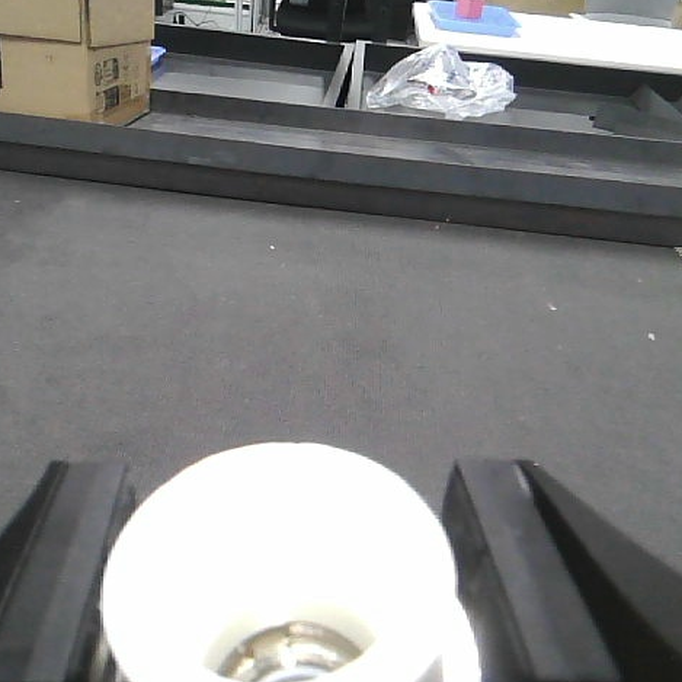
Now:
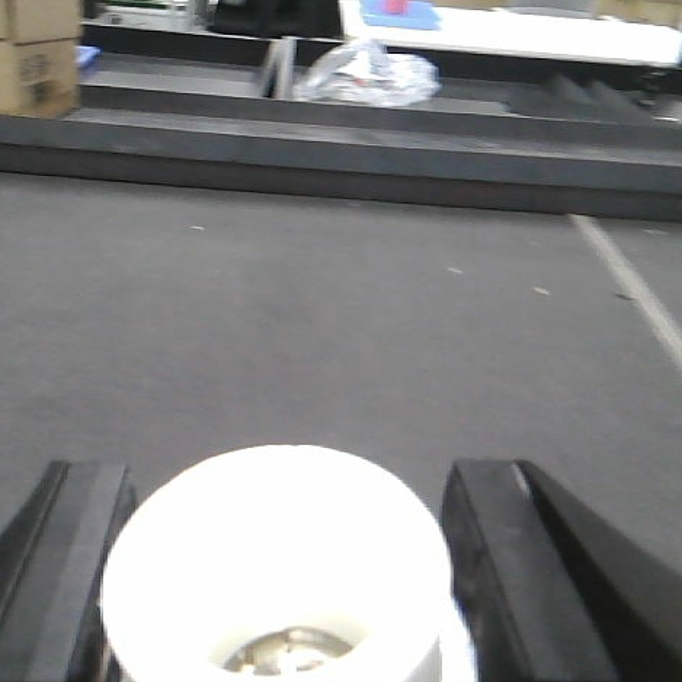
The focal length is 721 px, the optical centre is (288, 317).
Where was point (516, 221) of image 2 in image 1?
[616, 253]
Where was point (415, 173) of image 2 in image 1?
[506, 197]
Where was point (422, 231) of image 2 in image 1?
[513, 260]
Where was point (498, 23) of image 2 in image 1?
[578, 31]
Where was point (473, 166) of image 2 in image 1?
[571, 191]
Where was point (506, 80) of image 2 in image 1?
[588, 92]
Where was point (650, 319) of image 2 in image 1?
out of view
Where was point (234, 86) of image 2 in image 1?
[305, 92]
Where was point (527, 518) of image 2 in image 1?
on the gripper
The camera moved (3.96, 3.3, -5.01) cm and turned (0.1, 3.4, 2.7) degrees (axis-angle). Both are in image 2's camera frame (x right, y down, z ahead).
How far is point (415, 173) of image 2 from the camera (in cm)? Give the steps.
Same point in image 1: (506, 197)
Lens distortion: small
Corrected for the turn = (506, 197) rotated by (-0.1, -3.4, -2.7) degrees = (454, 191)
Shift in x = 454 - 415 = 39 px
Pixels from centre = 454 - 288 = 166 px
Depth = (focal length * move right - pixels from centre * move ahead) / shift = (721 * 3.96 - 166 * (-5.01)) / 39 = (2855.16 - (-831.66)) / 39 = 3686.82 / 39 = 94.5 cm
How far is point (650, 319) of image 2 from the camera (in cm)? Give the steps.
Same point in image 1: out of view, so can't triangulate
Depth: about 76.8 cm
